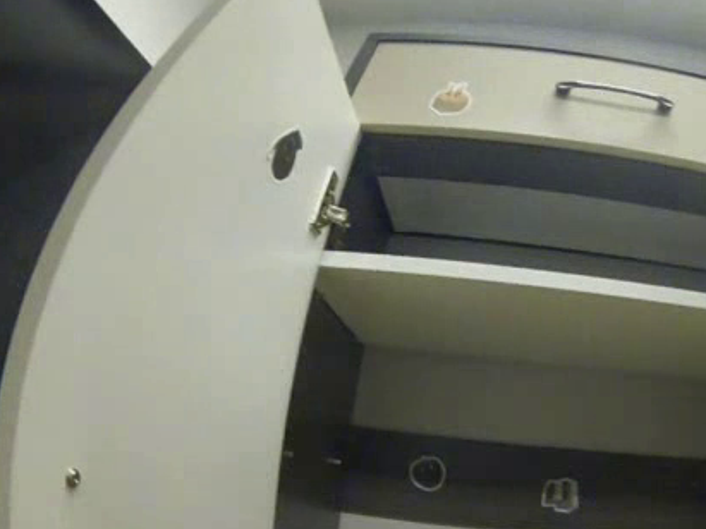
### So how far away from us is pixel x=645, y=335 in this picture in metres?
~0.496 meters

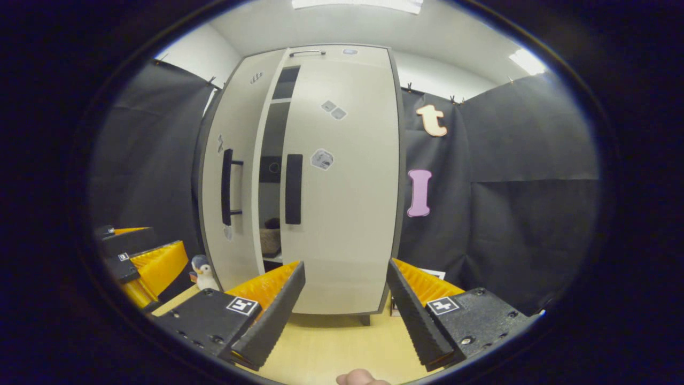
### So how far away from us is pixel x=450, y=214 in this picture in metres?
~0.898 meters

